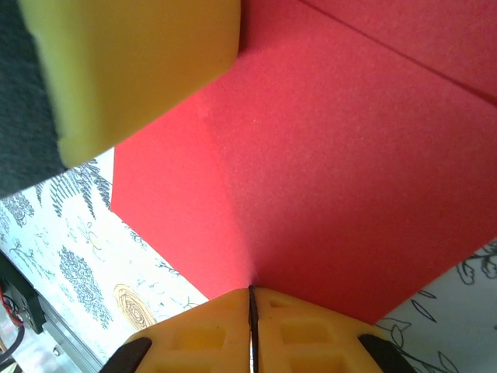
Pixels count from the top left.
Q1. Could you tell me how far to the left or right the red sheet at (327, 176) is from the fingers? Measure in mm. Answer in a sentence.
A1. In the left-right direction, the red sheet at (327, 176) is displaced from the claw by 14 millimeters to the right.

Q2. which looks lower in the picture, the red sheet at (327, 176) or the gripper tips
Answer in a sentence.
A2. In the picture, the gripper tips appear lower than the red sheet at (327, 176).

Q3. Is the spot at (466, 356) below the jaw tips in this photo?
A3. Yes.

